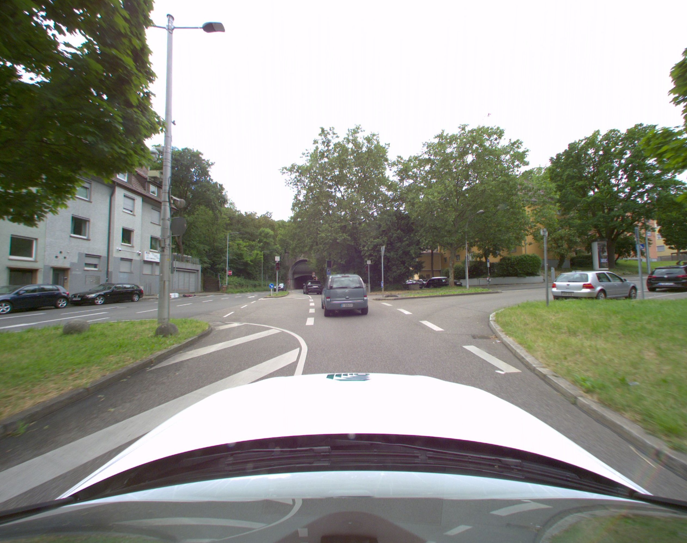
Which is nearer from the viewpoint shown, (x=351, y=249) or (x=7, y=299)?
(x=7, y=299)

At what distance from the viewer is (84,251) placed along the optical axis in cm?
2077

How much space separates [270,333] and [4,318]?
1295 cm

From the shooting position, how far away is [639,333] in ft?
16.2

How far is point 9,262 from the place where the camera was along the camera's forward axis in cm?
1617

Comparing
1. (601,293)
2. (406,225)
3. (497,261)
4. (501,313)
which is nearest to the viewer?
(501,313)

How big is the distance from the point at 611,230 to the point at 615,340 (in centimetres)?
4486

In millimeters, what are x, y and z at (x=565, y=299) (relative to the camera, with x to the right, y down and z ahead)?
(9014, 1109, 10705)

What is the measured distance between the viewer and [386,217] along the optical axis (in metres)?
30.1

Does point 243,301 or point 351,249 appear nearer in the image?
point 243,301

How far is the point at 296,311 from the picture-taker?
11.8 meters

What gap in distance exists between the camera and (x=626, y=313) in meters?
6.84

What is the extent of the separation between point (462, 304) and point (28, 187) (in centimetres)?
1406

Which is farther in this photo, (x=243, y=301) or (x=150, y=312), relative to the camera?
(x=243, y=301)

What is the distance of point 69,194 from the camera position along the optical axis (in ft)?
17.0

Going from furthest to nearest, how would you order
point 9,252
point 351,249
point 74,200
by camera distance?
point 351,249, point 9,252, point 74,200

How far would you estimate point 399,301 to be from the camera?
14632mm

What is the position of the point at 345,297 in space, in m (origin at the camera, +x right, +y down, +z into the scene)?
(0.08, 0.88, 9.20)

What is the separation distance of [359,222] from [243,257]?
75.0 ft

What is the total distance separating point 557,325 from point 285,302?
13867 mm

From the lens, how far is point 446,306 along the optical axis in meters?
11.7

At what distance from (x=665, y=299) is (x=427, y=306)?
835 centimetres

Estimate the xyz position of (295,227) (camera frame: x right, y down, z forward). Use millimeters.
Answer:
(-8215, -7373, 45330)
